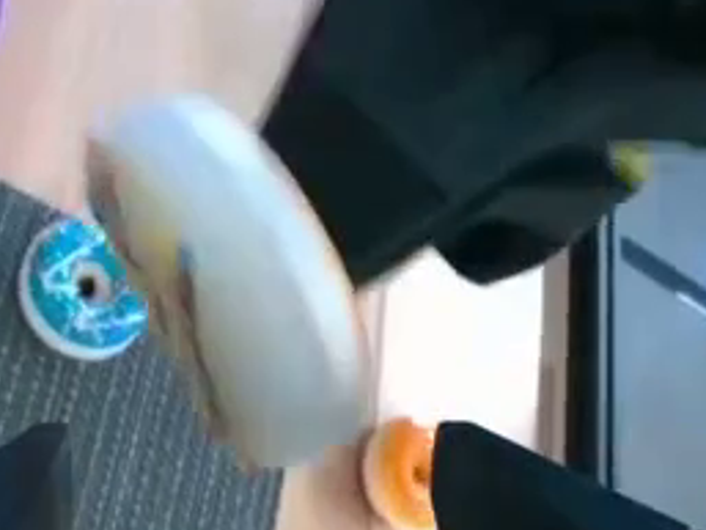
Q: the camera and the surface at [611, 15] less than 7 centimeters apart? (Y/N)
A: N
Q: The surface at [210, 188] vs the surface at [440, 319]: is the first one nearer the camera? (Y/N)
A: Y
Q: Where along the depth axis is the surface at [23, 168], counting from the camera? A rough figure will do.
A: 31 centimeters
